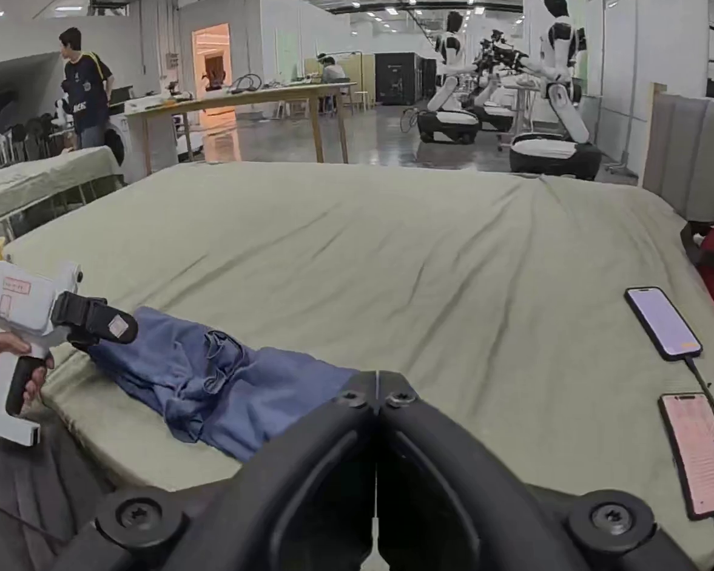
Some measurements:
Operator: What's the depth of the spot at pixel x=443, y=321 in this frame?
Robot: approx. 0.460 meters
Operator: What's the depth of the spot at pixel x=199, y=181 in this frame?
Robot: approx. 1.160 meters
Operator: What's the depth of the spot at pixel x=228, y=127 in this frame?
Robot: approx. 6.130 meters
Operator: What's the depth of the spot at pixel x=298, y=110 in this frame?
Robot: approx. 6.451 meters
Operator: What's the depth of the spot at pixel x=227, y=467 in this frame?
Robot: approx. 0.291 meters
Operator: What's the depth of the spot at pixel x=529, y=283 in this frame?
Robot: approx. 0.512 meters
